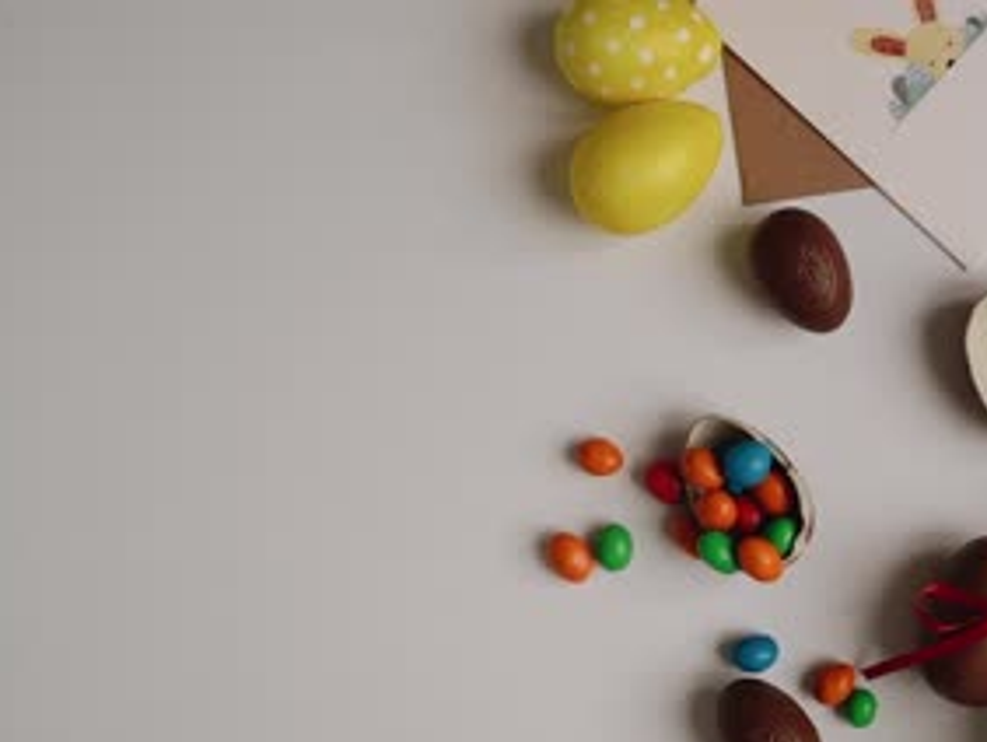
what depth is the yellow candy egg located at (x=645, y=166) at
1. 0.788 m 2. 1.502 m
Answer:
1
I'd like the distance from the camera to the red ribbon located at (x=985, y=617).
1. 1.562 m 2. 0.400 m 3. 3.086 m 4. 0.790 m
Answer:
4
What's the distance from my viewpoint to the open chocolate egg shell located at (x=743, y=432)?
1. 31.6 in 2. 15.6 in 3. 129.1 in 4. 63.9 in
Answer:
1
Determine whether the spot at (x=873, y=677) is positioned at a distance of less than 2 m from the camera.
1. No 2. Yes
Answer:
2
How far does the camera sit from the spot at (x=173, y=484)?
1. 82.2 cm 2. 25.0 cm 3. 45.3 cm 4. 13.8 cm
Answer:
1
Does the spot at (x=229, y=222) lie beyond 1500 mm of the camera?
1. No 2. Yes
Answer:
1
